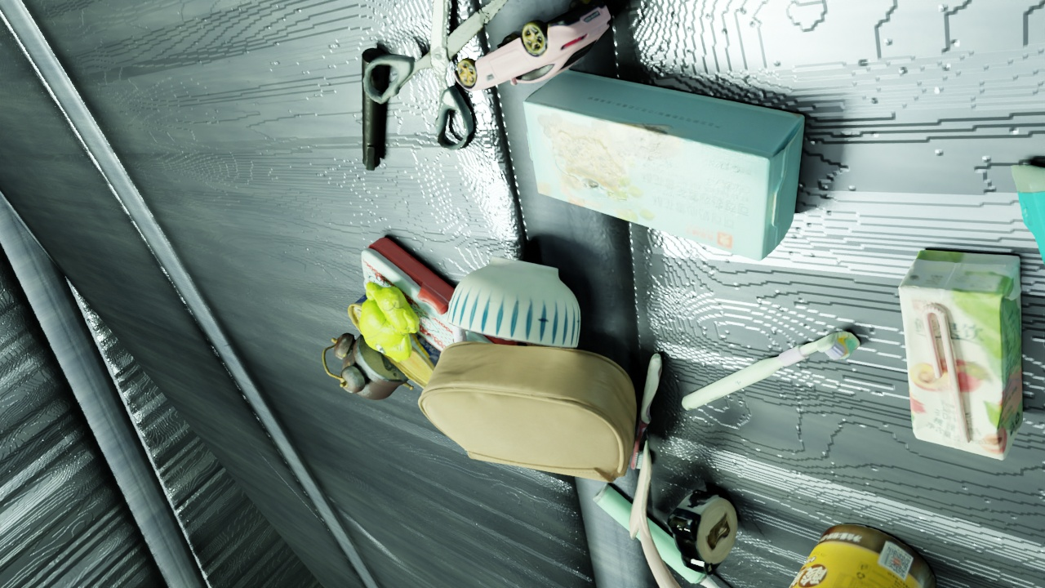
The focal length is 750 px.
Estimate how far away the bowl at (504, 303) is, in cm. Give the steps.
Edges: (448, 302), (581, 325)
Actual size across the view ≈ 11.6 cm
Size in the image = sqrt((581 - 448)^2 + (325 - 302)^2) = 135 px
Distance = focal length * actual size / size in the image = 750 * 11.6 / 135 = 64.4 cm
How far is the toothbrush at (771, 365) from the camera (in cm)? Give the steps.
Edges: (682, 399), (859, 339)
Actual size across the view ≈ 14.4 cm
Size in the image = sqrt((859 - 682)^2 + (399 - 339)^2) = 187 px
Distance = focal length * actual size / size in the image = 750 * 14.4 / 187 = 57.8 cm
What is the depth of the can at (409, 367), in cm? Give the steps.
Edges: (351, 303), (429, 379)
Actual size across the view ≈ 12.9 cm
Size in the image = sqrt((429 - 351)^2 + (379 - 303)^2) = 109 px
Distance = focal length * actual size / size in the image = 750 * 12.9 / 109 = 88.8 cm
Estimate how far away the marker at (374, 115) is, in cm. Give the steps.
Edges: (374, 48), (376, 167)
Actual size across the view ≈ 10.6 cm
Size in the image = sqrt((376 - 374)^2 + (167 - 48)^2) = 119 px
Distance = focal length * actual size / size in the image = 750 * 10.6 / 119 = 66.8 cm
